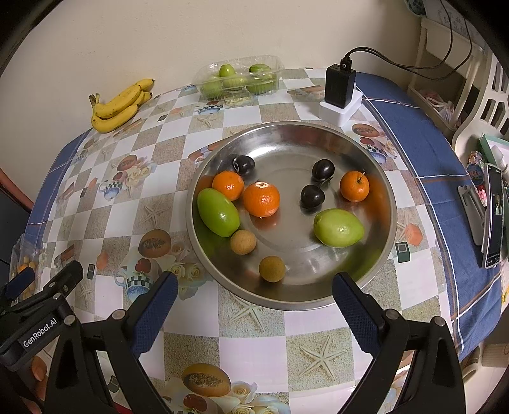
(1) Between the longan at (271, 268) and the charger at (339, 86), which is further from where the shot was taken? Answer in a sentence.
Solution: Of the charger at (339, 86) and the longan at (271, 268), the camera is farther from the charger.
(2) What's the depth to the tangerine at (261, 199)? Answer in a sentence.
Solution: From where the picture was taken, the tangerine at (261, 199) is about 19.8 cm away.
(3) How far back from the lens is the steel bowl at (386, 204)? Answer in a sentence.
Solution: The estimated depth of the steel bowl at (386, 204) from the camera is 18.0 cm.
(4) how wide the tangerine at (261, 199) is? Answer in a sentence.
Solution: The tangerine at (261, 199) is roughly 3.9 cm across.
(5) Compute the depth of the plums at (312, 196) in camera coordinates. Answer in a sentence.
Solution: The distance between the lens and the plums at (312, 196) is 20.7 cm.
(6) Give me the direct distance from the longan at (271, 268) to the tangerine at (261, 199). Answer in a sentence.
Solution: The 3D distance between the longan at (271, 268) and the tangerine at (261, 199) comes to 7.0 cm.
